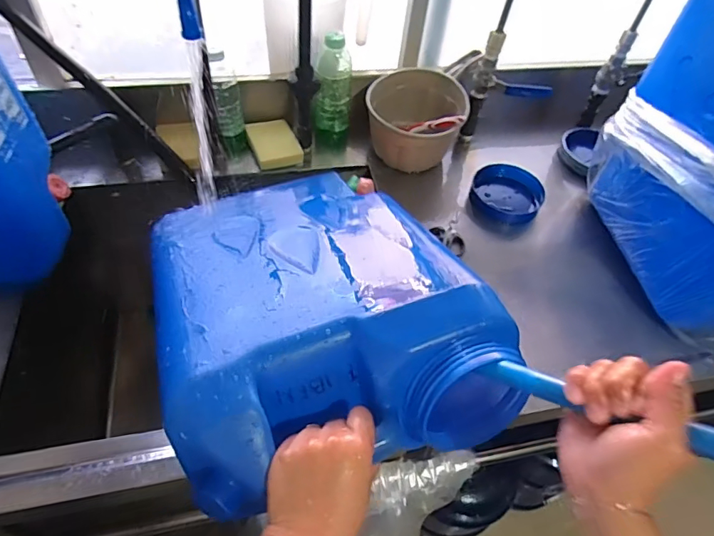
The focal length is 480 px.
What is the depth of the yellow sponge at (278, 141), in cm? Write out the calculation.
Edges: (251, 148), (297, 140)
True size ≈ 8.4 cm
Size in pixels = √((297 − 251)² + (148 − 140)²) = 47 px
Depth = focal length × true size / size in pixels = 480 × 8.4 / 47 = 85.8 cm
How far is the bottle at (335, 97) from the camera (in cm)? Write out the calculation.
Edges: (335, 31), (330, 148)
True size ≈ 20.2 cm
Size in pixels = √((335 − 330)² + (148 − 31)²) = 117 px
Depth = focal length × true size / size in pixels = 480 × 20.2 / 117 = 82.9 cm
